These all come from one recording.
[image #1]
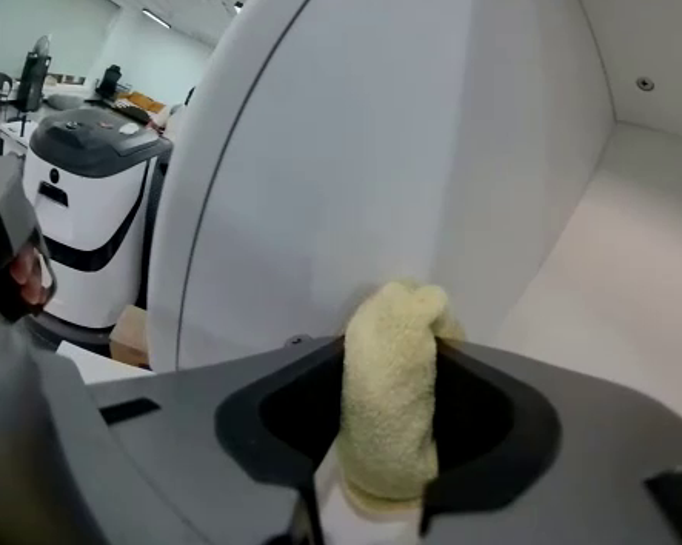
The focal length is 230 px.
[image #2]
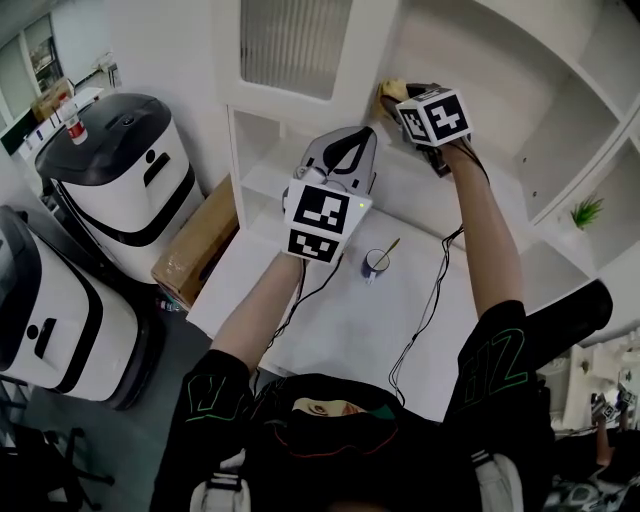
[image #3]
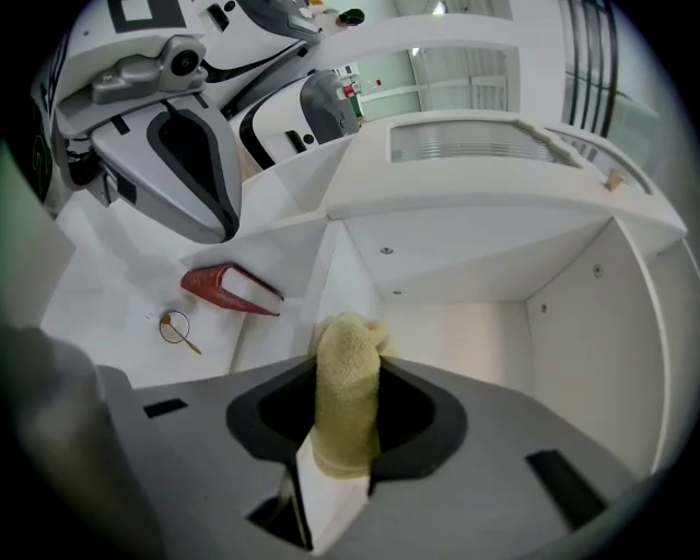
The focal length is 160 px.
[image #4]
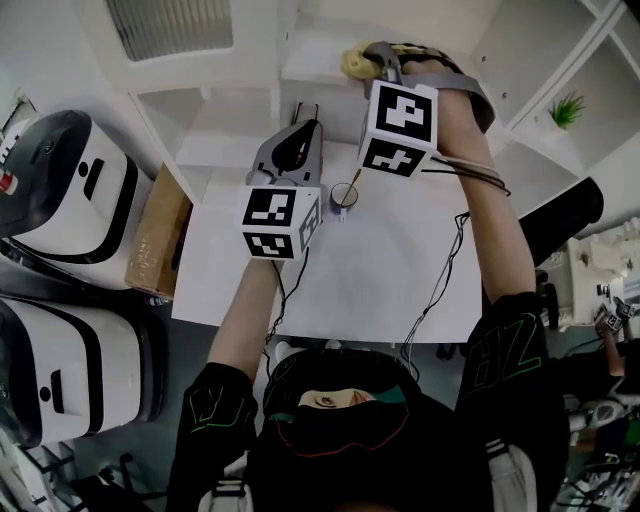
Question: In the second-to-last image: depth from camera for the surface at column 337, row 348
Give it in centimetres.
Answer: approx. 7.9cm

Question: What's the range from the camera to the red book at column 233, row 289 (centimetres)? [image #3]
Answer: approx. 28.1cm

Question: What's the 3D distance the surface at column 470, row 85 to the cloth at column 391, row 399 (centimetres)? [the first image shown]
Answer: approx. 12.5cm

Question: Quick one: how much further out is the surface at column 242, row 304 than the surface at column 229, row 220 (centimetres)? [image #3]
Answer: approx. 24.7cm

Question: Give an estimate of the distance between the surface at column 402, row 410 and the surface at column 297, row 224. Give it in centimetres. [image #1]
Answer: approx. 7.7cm

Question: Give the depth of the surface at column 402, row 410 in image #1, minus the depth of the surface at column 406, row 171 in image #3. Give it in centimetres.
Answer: -5.5cm

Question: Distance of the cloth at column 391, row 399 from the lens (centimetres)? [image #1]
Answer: approx. 7.9cm

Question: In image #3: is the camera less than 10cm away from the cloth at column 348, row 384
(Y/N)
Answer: Y

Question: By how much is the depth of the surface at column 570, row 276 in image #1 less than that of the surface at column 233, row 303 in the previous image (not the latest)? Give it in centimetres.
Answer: 20.3cm

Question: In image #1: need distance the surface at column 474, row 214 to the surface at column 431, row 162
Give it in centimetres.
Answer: approx. 4.3cm

